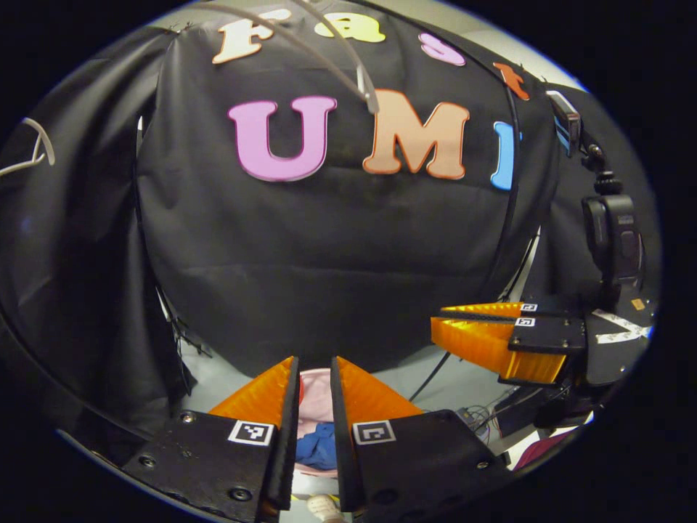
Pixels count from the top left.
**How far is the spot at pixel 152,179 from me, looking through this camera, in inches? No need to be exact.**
~12 inches

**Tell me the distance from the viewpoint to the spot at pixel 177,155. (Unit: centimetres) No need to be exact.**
~31 centimetres

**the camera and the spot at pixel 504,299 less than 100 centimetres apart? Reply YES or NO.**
YES

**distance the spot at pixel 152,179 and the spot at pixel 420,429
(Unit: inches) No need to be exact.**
~22 inches

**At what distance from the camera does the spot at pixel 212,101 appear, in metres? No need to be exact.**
~0.27 metres

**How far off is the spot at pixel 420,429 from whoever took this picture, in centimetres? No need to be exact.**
~6 centimetres

